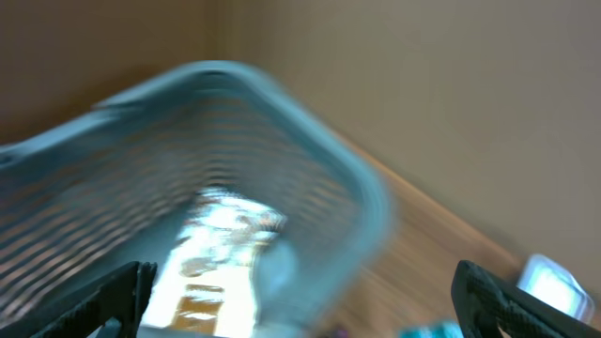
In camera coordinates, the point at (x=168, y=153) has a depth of 0.43 metres.
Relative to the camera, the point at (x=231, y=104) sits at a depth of 0.42 metres.
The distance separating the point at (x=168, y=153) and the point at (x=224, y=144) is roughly 0.09 metres.
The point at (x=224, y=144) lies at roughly 0.48 metres from the camera.
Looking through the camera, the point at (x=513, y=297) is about 0.07 metres away.
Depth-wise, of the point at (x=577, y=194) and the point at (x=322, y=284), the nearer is the point at (x=322, y=284).
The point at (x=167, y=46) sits 0.60 metres from the camera.
